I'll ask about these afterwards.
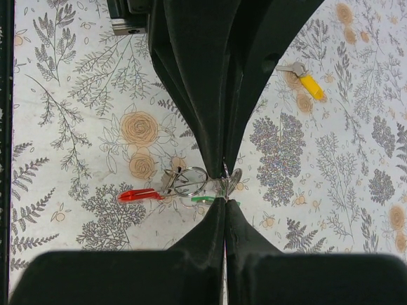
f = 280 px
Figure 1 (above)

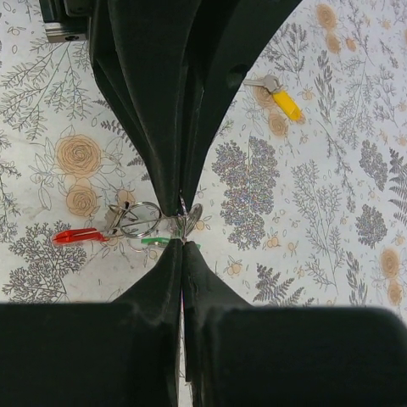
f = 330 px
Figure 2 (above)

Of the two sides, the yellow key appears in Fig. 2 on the right.
